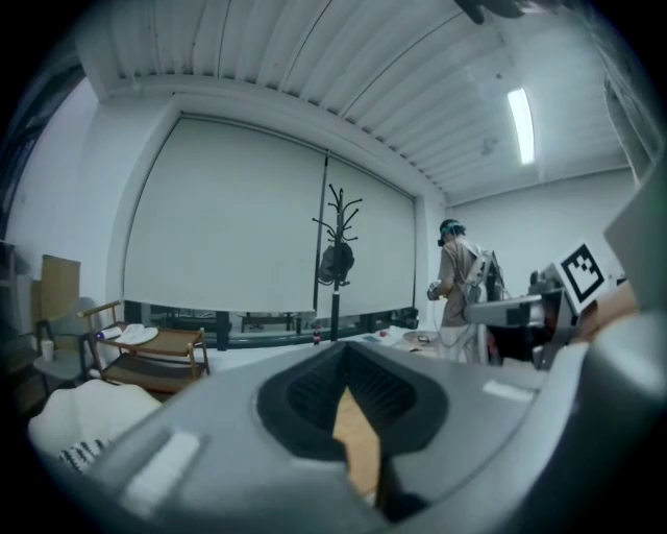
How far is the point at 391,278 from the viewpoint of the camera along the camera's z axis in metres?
2.08

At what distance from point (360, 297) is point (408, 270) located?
1020 mm

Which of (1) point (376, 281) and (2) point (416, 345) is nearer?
(2) point (416, 345)

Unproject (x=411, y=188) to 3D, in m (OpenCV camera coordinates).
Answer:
(1.135, -1.200, 2.309)

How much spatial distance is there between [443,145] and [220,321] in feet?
10.43

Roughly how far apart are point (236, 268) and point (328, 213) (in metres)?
1.04

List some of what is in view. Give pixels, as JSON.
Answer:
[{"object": "ceiling tube lamp", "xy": [519, 124]}]

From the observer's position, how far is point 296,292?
139.1cm

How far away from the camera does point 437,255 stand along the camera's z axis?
2438mm

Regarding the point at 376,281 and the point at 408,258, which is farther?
the point at 408,258

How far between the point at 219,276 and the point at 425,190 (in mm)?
3048

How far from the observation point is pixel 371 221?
6.395 ft

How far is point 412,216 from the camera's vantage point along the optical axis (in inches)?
98.30

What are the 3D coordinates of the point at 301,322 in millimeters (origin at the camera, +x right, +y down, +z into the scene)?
(-472, 727, 1759)

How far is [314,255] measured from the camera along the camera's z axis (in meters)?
1.51

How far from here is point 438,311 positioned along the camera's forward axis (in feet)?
7.57

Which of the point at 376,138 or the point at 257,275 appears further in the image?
the point at 376,138

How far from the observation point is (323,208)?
159.5 cm
